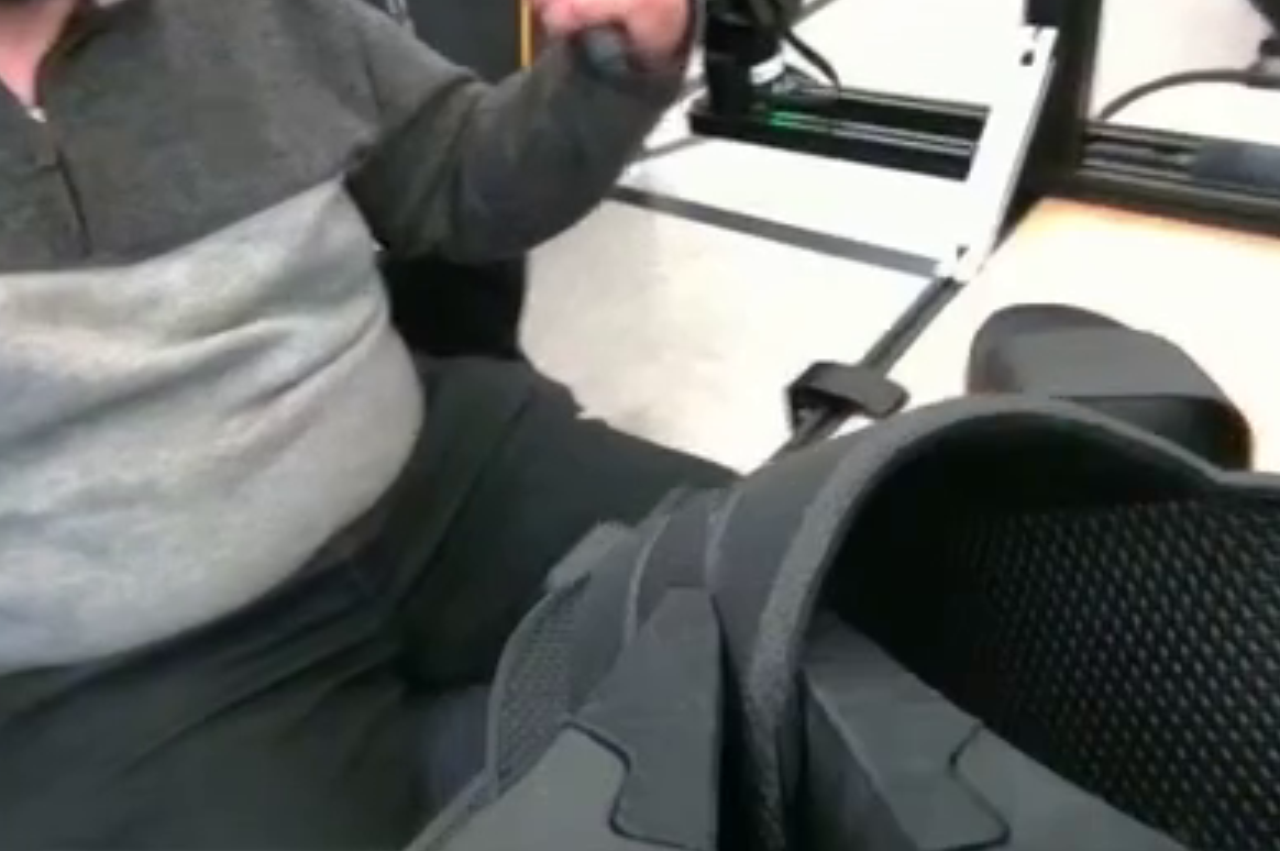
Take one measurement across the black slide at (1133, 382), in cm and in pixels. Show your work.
True span: about 12.7 cm
Edge pixels: (978, 336), (1240, 414)
Apparent span = sqrt((1240 - 978)^2 + (414 - 336)^2) = 273 px
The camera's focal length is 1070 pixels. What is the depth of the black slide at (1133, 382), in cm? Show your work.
Distance from the camera = focal length * true span / apparent span = 1070 * 12.7 / 273 = 49.8 cm
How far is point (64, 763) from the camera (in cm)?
66.2
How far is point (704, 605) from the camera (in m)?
0.100
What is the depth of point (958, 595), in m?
0.134
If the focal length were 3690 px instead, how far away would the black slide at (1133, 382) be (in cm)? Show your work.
Distance from the camera = focal length * true span / apparent span = 3690 * 12.7 / 273 = 171.7 cm
